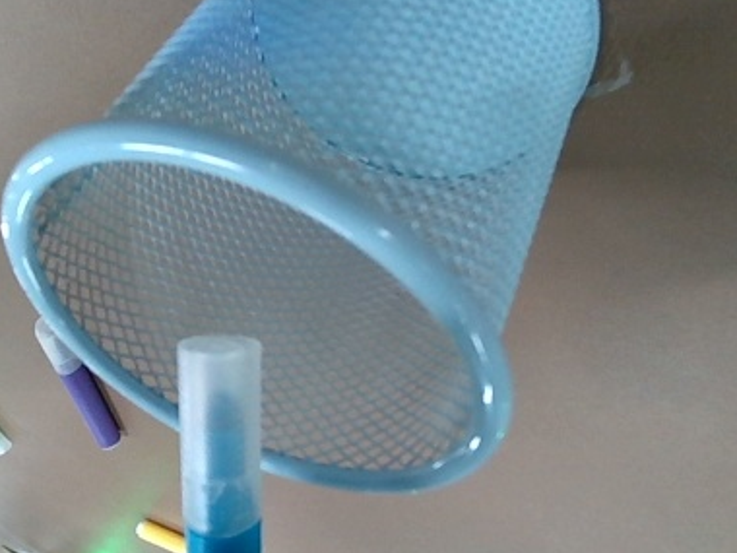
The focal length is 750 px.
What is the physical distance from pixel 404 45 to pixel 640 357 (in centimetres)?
15.6

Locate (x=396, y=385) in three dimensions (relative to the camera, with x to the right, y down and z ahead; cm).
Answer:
(0.5, 2.2, 15.1)

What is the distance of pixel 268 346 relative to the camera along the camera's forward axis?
165 millimetres

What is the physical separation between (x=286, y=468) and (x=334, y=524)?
315 mm

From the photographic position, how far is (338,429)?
0.501 ft

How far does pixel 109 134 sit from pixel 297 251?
0.078 meters

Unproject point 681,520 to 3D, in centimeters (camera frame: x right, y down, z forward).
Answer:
(12.3, 9.7, 30.2)

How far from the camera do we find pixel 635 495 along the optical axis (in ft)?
0.989

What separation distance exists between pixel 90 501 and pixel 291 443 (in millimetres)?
573

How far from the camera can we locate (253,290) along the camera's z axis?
0.554 ft

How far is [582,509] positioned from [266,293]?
216 mm

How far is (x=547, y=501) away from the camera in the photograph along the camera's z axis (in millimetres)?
330

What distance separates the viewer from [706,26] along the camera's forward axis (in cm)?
16.2

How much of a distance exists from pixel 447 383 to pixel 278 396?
0.039 metres

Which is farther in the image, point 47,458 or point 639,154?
point 47,458

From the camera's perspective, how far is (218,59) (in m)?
0.113

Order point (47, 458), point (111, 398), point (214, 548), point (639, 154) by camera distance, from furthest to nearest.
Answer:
point (47, 458)
point (111, 398)
point (639, 154)
point (214, 548)

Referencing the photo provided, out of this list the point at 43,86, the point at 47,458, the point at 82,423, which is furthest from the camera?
the point at 47,458

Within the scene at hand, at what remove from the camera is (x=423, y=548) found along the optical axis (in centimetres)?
42.6

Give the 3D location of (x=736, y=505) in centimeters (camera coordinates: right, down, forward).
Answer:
(13.3, 8.4, 28.1)

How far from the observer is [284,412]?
15.8 centimetres

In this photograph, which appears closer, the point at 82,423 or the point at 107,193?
the point at 107,193

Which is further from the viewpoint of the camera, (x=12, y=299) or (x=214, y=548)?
(x=12, y=299)
